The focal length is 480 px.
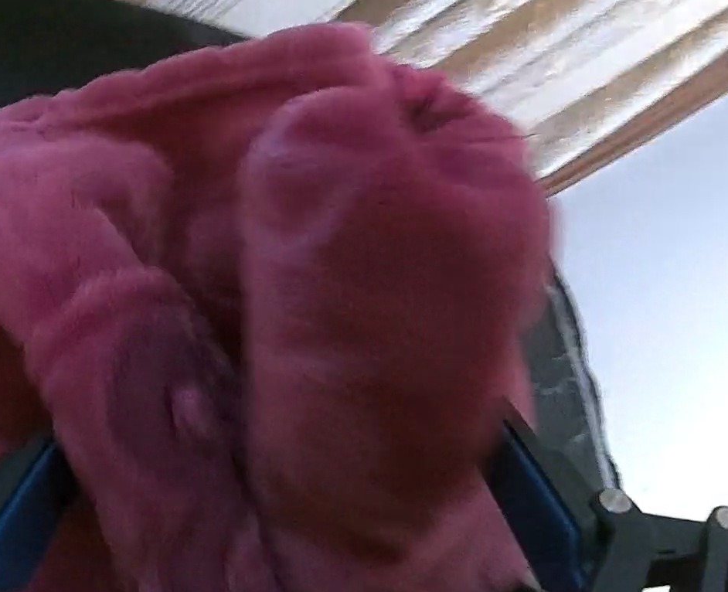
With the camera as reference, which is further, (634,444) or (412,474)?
(634,444)

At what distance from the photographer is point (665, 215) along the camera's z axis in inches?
51.75

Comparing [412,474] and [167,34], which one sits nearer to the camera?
[412,474]

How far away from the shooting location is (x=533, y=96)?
23.30 inches

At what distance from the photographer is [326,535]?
94mm

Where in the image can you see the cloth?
[214, 281]

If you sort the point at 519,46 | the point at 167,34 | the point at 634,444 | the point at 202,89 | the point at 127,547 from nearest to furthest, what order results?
the point at 127,547
the point at 202,89
the point at 167,34
the point at 519,46
the point at 634,444

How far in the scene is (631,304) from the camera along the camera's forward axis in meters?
1.410

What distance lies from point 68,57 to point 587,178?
5.233 ft

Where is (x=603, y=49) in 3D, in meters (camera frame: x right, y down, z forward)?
(0.329, -0.308, 0.504)

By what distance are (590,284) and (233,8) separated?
58.92 inches

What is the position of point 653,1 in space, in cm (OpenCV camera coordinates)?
(37.0, -33.7, 41.2)

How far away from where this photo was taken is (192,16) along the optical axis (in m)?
0.285

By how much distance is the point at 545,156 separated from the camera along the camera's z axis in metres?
0.762

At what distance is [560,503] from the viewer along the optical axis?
76 mm

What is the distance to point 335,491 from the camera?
9.3cm

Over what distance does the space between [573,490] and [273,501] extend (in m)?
0.062

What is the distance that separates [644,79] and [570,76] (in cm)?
17.5
